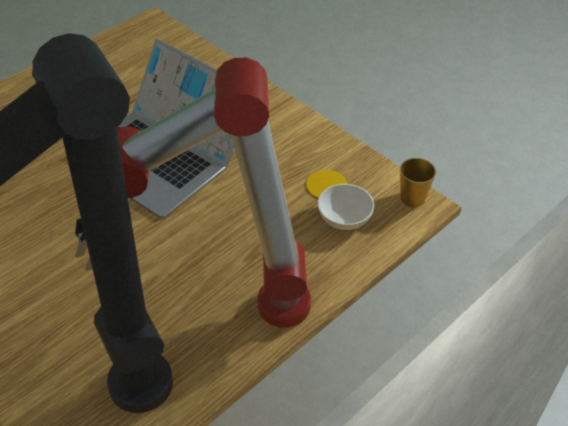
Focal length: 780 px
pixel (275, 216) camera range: 1.4 metres
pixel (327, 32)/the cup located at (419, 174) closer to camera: the cup located at (419, 174)
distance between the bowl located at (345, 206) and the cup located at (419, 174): 0.2 metres
